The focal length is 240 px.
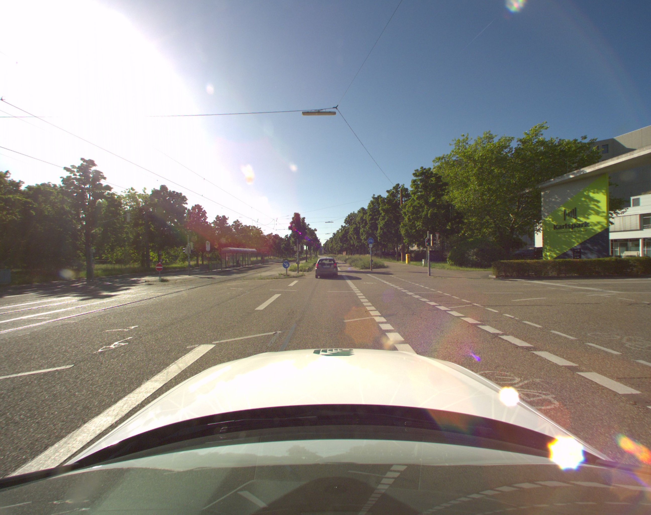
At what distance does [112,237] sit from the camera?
99.0 ft

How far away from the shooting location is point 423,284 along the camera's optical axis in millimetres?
12794

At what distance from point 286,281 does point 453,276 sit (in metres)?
11.5

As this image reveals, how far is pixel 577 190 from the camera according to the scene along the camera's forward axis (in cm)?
2210

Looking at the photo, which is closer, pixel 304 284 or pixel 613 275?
pixel 304 284

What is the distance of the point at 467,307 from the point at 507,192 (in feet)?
98.7

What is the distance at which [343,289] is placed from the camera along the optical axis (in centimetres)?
1129

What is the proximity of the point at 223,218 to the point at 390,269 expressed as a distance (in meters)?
54.3

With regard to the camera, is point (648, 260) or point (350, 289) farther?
point (648, 260)

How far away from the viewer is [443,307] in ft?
23.5

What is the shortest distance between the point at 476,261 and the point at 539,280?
815cm

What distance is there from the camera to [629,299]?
25.9 feet

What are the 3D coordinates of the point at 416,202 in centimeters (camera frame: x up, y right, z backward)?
(582, 946, -2665)

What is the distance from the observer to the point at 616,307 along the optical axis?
676cm

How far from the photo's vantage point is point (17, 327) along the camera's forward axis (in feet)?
19.8

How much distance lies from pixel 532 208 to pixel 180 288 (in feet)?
125

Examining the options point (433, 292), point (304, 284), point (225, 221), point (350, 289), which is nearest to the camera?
point (433, 292)

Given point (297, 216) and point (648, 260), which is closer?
point (648, 260)

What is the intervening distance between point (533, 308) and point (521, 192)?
27.2 meters

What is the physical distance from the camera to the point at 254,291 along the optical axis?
37.3 feet

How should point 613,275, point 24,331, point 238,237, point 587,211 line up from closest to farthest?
point 24,331
point 613,275
point 587,211
point 238,237

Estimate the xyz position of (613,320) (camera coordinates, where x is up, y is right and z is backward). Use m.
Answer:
(-1.44, 6.43, -5.53)

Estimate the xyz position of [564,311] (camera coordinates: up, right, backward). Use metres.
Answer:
(-1.45, 6.22, -6.45)
